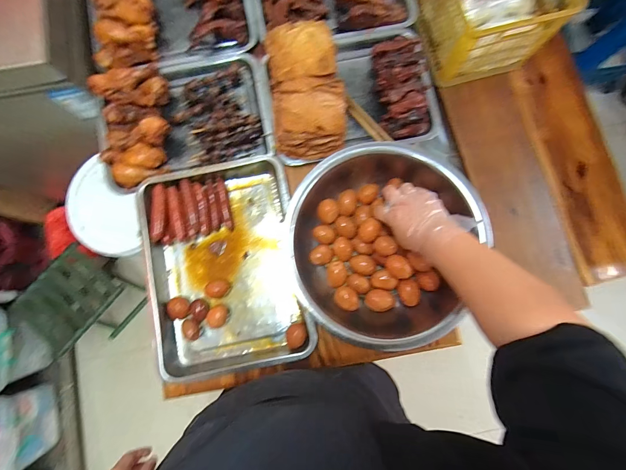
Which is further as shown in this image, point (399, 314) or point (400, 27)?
point (400, 27)

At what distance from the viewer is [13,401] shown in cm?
99.1

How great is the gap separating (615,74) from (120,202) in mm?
1988

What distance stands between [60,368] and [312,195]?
1.31 metres

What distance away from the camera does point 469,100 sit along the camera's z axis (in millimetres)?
937

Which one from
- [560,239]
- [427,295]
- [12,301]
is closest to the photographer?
[427,295]

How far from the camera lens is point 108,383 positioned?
1298mm

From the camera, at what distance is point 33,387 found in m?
1.07

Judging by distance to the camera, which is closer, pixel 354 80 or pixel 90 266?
pixel 354 80

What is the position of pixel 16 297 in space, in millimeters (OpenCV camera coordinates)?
(-1050, 220, 1051)

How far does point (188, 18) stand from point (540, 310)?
869mm

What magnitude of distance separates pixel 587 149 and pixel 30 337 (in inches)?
76.83

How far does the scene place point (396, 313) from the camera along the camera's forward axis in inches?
23.20

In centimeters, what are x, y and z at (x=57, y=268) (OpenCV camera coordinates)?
(-97.0, 12.6, 112.8)

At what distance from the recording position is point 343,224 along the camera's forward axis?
583mm

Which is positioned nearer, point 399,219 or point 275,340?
point 399,219

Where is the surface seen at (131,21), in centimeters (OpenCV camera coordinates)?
(-36.9, -43.3, 60.4)

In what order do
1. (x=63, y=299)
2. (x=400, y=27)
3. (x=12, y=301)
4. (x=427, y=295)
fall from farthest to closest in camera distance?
(x=63, y=299) > (x=12, y=301) > (x=400, y=27) > (x=427, y=295)

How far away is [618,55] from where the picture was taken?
4.060 feet

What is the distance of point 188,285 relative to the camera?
2.016 feet

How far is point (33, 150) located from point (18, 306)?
550 millimetres

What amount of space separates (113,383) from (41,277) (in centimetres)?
54.4

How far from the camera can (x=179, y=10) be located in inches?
26.87
